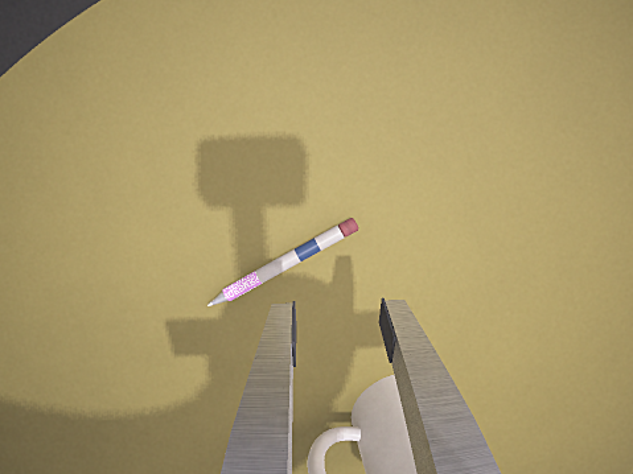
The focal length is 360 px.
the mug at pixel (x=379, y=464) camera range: 17.3 cm
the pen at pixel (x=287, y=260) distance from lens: 19.4 cm
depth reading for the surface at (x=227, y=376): 21.7 cm
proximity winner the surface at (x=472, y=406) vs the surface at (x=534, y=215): the surface at (x=534, y=215)
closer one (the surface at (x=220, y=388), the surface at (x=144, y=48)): the surface at (x=144, y=48)
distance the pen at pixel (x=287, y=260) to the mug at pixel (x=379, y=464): 12.7 cm
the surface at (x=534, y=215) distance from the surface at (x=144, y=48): 25.6 cm
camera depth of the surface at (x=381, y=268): 20.9 cm
